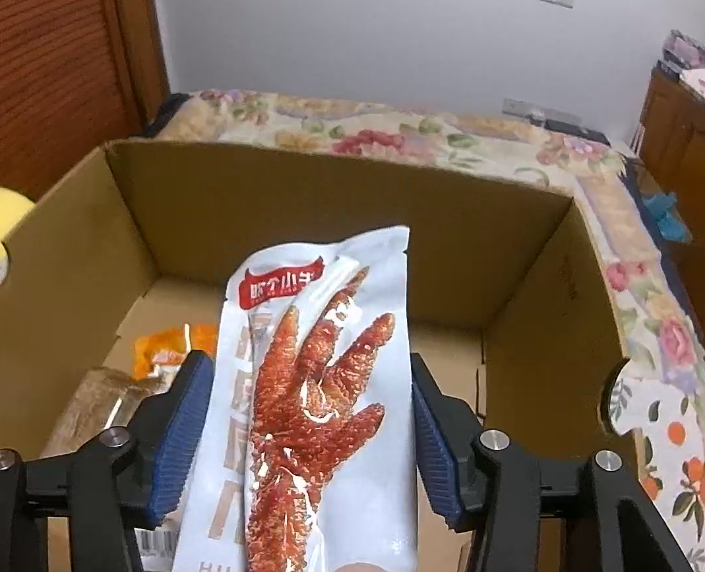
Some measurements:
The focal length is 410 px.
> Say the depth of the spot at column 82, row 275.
roughly 22 centimeters
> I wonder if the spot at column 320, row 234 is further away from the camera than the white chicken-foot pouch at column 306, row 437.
yes
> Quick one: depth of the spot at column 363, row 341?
roughly 12 centimeters
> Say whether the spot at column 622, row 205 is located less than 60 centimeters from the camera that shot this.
no
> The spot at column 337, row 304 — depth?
roughly 13 centimeters
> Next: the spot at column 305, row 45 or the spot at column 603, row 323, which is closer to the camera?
the spot at column 603, row 323
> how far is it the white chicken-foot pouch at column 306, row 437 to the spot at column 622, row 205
roughly 111 centimeters
